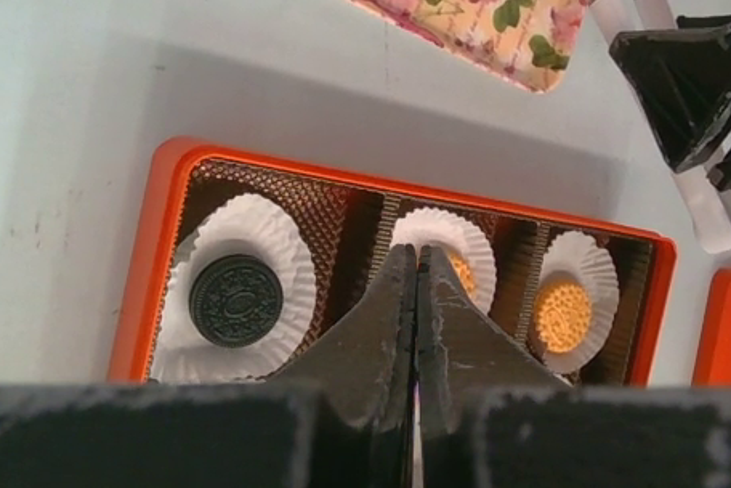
- If the round black cookie must end up exactly halfway across the photo, which way does it travel, left or right?
- right
- Counting pixel columns from the left edge, does the round black cookie come after the middle column?
- no
